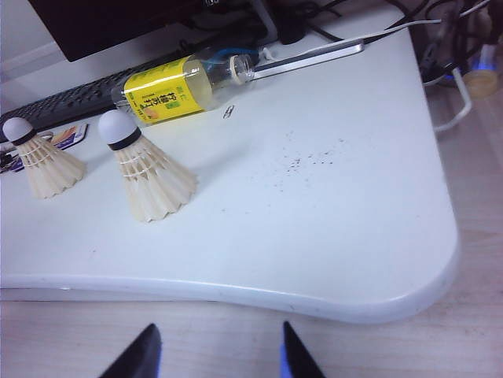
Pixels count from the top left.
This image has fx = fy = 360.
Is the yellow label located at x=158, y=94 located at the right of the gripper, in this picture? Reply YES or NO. NO
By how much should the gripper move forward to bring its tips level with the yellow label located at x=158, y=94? 13.6 in ahead.
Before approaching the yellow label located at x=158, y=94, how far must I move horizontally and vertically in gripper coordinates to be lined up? Go 4.4 in left and 1.7 in down.
